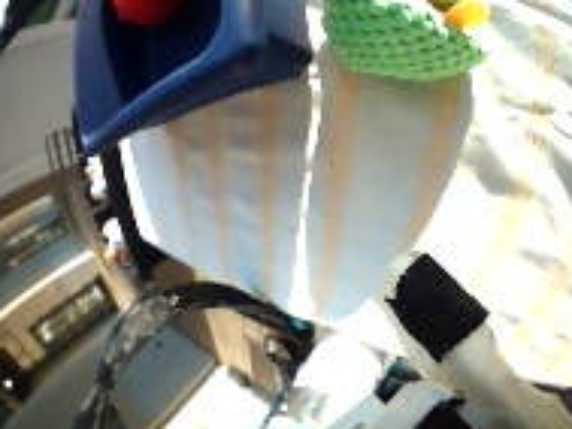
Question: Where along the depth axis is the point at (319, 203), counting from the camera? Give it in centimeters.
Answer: I'd say 18.5 cm.

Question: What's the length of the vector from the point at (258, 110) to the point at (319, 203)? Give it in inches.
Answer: That's roughly 3.7 in.

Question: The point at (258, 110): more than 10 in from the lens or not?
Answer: No

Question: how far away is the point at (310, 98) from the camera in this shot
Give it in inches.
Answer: The point at (310, 98) sits about 6.2 in away.

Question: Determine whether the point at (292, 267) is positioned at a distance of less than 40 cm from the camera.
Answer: Yes

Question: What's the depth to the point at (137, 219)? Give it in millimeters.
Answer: Maybe 392 mm.

